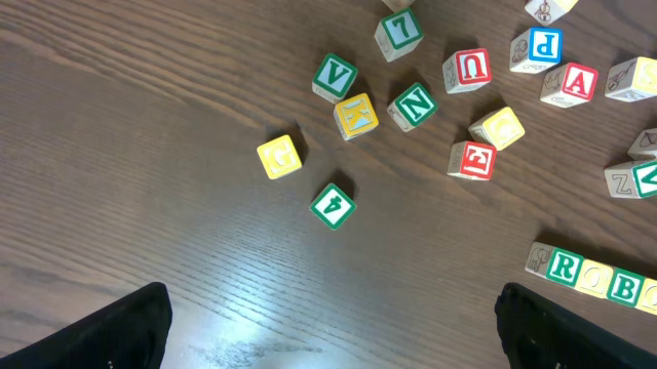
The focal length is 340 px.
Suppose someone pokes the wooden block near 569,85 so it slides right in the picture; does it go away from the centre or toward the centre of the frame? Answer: Away from the centre
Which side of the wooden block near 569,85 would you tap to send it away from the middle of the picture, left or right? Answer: Left
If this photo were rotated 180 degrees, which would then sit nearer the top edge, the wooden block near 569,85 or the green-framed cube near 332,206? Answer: The green-framed cube
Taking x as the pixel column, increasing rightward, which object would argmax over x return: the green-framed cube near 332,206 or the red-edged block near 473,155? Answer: The red-edged block
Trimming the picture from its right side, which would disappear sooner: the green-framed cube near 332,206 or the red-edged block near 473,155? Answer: The red-edged block
